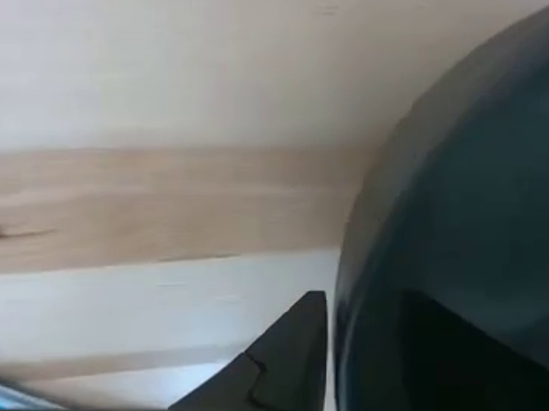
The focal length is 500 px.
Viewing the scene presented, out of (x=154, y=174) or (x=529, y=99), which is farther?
(x=154, y=174)

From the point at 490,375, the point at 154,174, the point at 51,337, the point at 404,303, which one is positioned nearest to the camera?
the point at 490,375

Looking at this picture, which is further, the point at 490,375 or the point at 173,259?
the point at 173,259

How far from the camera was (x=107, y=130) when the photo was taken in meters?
0.143

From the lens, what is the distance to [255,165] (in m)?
0.150

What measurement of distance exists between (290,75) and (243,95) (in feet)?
0.047

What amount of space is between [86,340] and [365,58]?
0.423 feet

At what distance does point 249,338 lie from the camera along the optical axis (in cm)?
17.7

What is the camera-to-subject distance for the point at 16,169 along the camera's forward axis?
0.146m

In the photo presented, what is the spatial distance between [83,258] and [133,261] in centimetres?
1.5

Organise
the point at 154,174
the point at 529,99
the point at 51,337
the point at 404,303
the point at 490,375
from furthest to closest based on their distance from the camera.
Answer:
the point at 51,337 → the point at 154,174 → the point at 529,99 → the point at 404,303 → the point at 490,375

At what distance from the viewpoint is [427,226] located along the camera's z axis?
136mm

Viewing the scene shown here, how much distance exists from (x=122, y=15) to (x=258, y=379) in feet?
0.341

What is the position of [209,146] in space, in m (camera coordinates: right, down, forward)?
(-0.019, -0.017, 0.147)

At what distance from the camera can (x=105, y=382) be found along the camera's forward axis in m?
0.179

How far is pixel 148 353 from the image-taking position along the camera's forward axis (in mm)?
176

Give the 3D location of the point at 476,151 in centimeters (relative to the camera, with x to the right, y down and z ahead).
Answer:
(5.6, -1.5, 13.3)

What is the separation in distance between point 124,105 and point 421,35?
85 mm

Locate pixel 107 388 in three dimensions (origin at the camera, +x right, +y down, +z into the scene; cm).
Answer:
(-6.0, 6.6, 18.0)

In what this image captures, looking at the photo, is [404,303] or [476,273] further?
[476,273]

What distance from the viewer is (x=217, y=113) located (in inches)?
5.63

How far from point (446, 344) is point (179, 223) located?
0.328ft

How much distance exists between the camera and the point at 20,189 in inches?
5.84
